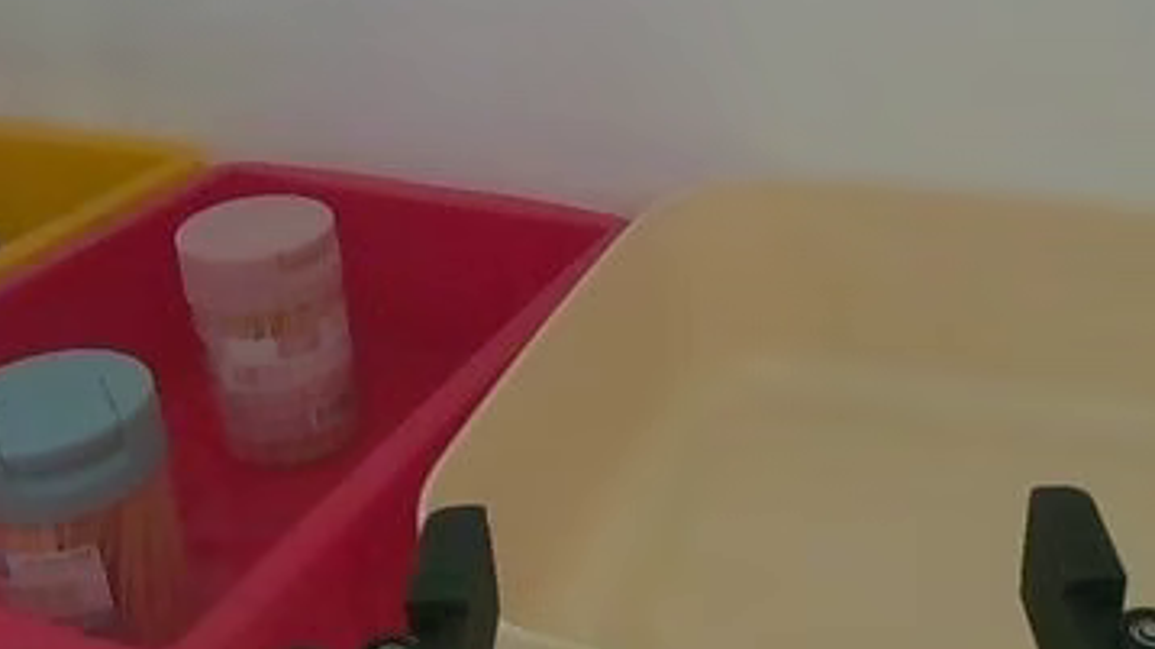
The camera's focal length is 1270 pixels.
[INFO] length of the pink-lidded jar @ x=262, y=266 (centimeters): 9.0
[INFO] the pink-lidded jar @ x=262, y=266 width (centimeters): 4.5
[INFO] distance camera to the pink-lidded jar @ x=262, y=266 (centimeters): 39.4
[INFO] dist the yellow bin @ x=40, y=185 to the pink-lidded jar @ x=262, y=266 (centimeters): 20.4
